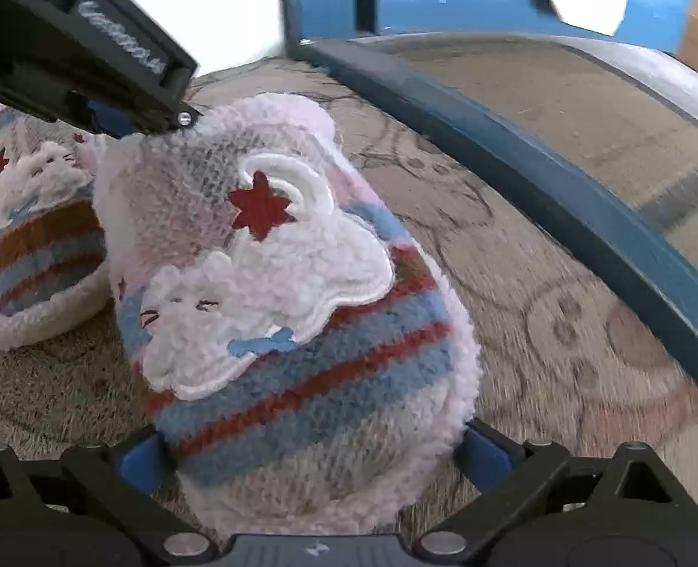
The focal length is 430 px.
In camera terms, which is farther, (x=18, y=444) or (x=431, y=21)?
(x=431, y=21)

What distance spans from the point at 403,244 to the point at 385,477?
6.0 centimetres

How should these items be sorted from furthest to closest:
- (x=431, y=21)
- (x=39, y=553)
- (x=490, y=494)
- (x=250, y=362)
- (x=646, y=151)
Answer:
(x=431, y=21)
(x=646, y=151)
(x=250, y=362)
(x=490, y=494)
(x=39, y=553)

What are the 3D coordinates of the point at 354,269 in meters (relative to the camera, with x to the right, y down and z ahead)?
(0.001, -0.004, 0.108)

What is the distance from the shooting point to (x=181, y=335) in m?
0.101

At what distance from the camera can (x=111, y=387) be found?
0.149 m

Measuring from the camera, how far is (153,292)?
0.106 m

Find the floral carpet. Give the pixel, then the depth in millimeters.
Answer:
[516, 283], 188 millimeters

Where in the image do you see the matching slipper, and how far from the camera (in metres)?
(31, 248), 0.160 metres

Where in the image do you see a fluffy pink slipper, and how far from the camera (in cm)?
(288, 318), 10.3 cm

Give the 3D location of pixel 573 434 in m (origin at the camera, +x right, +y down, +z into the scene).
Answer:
(0.084, 0.054, 0.139)

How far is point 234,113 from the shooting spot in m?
0.120

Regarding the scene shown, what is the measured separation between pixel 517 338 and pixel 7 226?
0.234 metres

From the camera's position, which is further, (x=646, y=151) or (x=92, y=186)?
(x=646, y=151)

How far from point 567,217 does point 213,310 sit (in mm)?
194

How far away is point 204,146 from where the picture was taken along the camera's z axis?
0.379 ft

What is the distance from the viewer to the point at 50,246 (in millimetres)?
164

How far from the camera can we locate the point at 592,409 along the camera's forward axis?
0.478 ft

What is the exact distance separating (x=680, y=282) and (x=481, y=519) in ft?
0.643

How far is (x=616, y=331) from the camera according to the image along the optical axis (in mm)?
170
